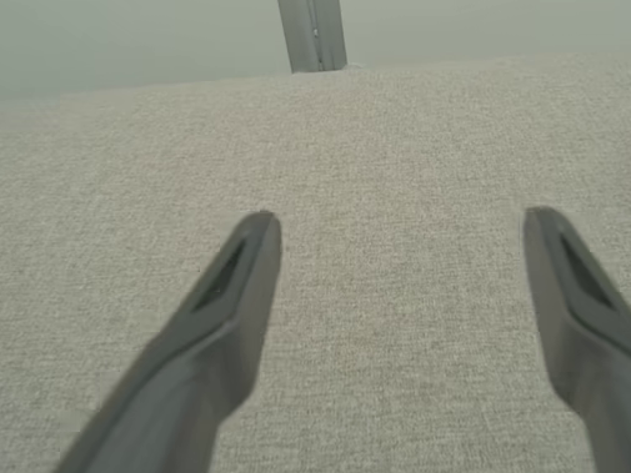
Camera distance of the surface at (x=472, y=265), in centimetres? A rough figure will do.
I'd estimate 26 cm.

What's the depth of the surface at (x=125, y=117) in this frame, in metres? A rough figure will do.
Maybe 0.43 m.

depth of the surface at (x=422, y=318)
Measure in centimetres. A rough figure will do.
Its depth is about 24 cm.

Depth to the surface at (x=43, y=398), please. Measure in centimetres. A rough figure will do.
I'd estimate 24 cm.

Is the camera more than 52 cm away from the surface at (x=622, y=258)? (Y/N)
N

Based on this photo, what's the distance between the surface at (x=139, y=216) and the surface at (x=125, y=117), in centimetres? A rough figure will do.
14 cm

